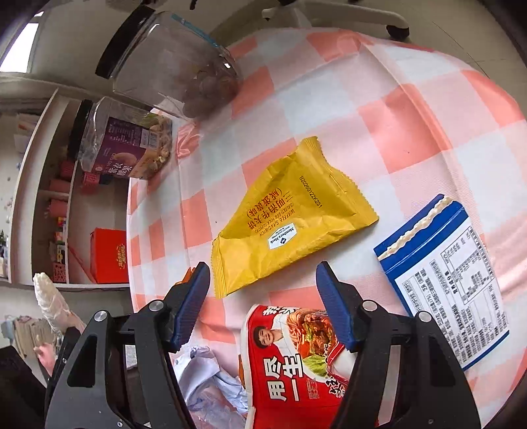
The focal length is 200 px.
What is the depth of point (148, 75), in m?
0.145
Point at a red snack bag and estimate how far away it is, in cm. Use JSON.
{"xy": [297, 368], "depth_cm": 9.5}
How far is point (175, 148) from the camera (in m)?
0.255
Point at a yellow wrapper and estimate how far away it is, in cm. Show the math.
Position in the image: (302, 204)
Edge pixels: (258, 177), (298, 259)
Apparent size = √((298 − 258)² + (259 − 177)²) = 91 px
Physical size ≈ 6.7 cm
Distance from the camera = focal length × physical size ÷ apparent size = 200 × 6.7 ÷ 91 = 14.7 cm
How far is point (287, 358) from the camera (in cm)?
10.1
